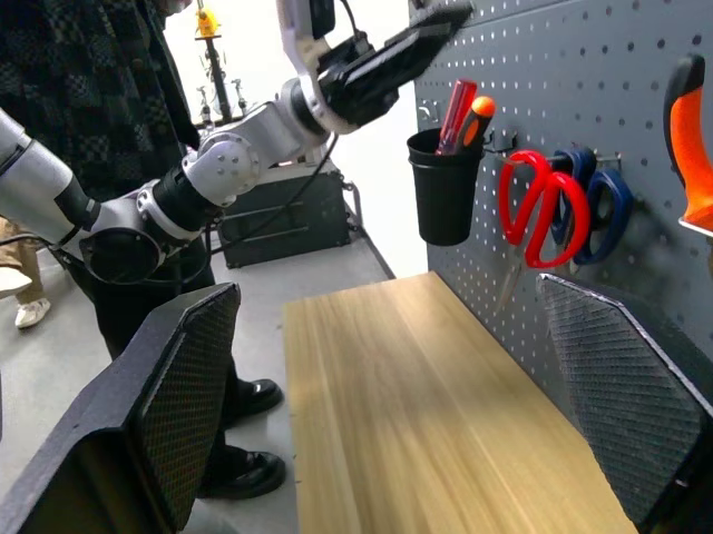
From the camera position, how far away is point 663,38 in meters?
0.280

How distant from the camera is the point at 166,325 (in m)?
0.075

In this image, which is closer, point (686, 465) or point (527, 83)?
point (686, 465)

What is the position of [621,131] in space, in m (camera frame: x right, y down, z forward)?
(0.203, -0.101, 0.325)

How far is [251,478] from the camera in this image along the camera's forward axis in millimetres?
1151

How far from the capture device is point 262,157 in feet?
1.296

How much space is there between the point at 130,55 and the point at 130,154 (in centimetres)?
15.3

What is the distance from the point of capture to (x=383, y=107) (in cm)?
36.7

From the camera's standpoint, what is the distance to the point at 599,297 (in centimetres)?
8.0

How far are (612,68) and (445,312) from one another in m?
0.421

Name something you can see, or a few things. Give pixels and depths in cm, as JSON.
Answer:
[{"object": "red-handled screwdriver", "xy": [455, 111], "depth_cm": 44.0}, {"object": "black cup", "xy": [443, 184], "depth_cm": 46.1}]

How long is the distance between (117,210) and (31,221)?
6.6cm

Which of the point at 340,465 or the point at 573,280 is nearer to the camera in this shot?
the point at 573,280

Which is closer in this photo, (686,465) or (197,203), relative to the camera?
(686,465)

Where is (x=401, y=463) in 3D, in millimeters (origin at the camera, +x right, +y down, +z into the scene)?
(52, 193, 431)

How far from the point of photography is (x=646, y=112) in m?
0.301

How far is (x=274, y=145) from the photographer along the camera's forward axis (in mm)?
391

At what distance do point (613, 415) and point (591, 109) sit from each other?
1.143 feet
